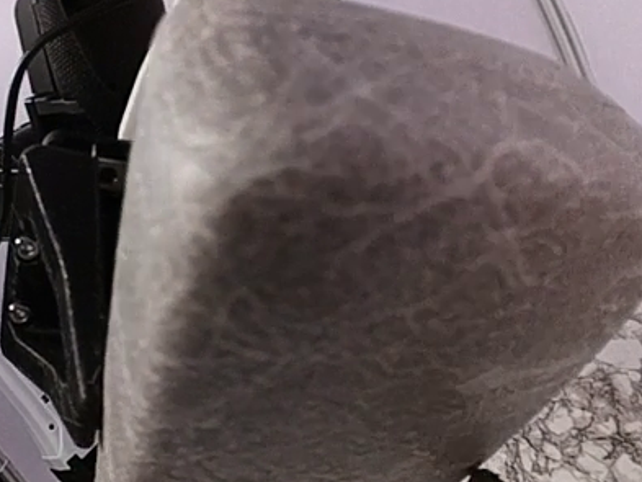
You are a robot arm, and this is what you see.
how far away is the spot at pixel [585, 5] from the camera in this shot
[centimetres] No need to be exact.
It's about 68 centimetres away.
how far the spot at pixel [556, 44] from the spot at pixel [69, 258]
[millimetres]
My estimate is 813 millimetres.
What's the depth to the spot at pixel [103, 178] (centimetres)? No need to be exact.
The camera is 14 centimetres from the spot at pixel [103, 178].
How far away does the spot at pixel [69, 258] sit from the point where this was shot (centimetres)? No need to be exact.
I'd say 12 centimetres.
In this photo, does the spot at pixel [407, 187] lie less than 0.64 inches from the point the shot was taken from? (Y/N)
N.
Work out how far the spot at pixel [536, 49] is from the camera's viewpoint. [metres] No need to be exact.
It's about 0.76 metres away.
